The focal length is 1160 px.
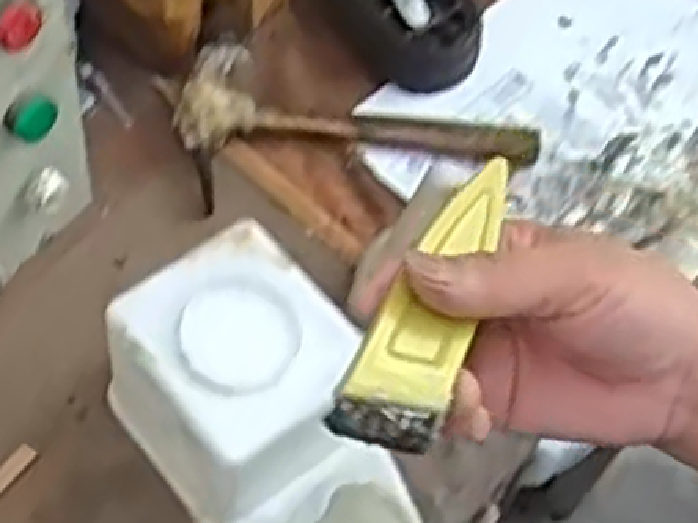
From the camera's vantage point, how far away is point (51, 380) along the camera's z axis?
0.695 m

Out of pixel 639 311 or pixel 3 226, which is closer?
pixel 639 311

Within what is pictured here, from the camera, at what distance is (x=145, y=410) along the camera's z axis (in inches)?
25.54

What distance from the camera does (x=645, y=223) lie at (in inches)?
30.62

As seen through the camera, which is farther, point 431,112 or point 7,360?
point 431,112

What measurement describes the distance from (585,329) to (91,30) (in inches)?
20.25

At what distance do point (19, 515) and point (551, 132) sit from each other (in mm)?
428

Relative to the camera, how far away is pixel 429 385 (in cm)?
37.8

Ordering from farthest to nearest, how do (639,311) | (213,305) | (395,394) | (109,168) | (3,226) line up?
(109,168)
(3,226)
(213,305)
(639,311)
(395,394)

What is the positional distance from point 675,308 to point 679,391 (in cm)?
3.0

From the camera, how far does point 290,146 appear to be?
0.785 m

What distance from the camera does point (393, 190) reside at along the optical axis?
30.98 inches

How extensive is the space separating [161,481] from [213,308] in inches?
4.89

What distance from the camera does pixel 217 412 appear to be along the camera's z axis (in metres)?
0.575

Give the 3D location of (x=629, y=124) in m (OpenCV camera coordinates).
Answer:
(0.190, -0.095, 0.829)

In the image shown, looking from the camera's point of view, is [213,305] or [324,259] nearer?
[213,305]

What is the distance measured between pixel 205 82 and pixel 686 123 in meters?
0.330

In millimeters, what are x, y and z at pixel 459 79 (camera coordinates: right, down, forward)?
(78, -131, 847)

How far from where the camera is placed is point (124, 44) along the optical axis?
0.811 m

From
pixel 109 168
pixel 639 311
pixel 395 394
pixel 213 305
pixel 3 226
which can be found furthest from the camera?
pixel 109 168

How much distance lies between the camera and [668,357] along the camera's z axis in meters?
0.416

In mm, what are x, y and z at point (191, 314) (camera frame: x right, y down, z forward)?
(-81, 28, 590)

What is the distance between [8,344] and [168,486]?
139 mm
